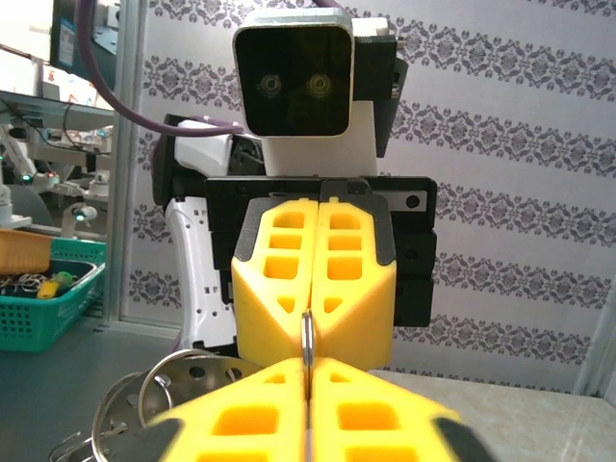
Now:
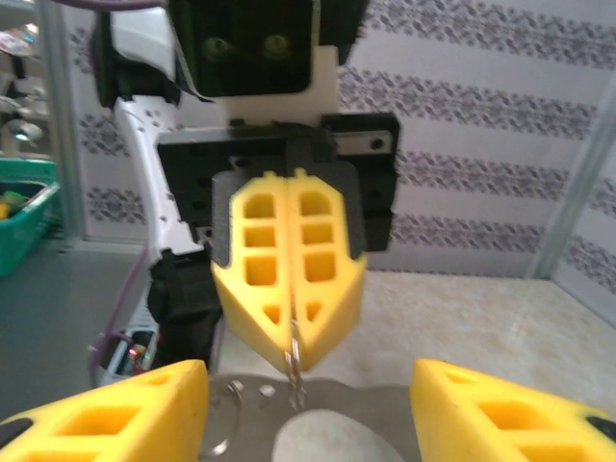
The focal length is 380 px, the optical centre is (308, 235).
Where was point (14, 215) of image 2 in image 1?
[63, 294]
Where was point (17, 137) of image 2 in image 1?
[77, 217]
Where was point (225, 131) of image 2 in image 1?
moved
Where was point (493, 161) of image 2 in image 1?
[528, 265]
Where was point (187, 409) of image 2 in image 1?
on the gripper
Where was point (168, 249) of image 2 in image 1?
[200, 342]
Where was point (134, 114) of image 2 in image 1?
[183, 212]
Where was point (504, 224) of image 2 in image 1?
[544, 331]
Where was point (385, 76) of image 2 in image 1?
hidden
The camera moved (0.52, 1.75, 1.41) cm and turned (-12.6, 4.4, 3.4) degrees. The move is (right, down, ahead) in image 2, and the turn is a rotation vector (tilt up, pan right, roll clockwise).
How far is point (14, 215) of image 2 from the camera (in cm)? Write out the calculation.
Match in image 1: (63, 294)
Lens distortion: small
Corrected for the turn = (63, 294) rotated by (12.6, -4.4, -3.4) degrees = (25, 227)
Disparity in y = 227 - 215 = 12 px
Pixels from centre = 227 - 235 = -8 px
Depth = (focal length · move down - pixels from centre · move ahead) / disparity = (380 · 1.75 - (-8) · 1.41) / 12 = (665 - (-11.28)) / 12 = 676.28 / 12 = 56.4 cm
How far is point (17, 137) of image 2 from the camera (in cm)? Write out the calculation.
Match in image 1: (77, 217)
Lens distortion: small
Corrected for the turn = (77, 217) rotated by (12.6, -4.4, -3.4) degrees = (23, 144)
Disparity in y = 144 - 137 = 7 px, too small to triangulate
Depth by eye ≈ 97.6 cm
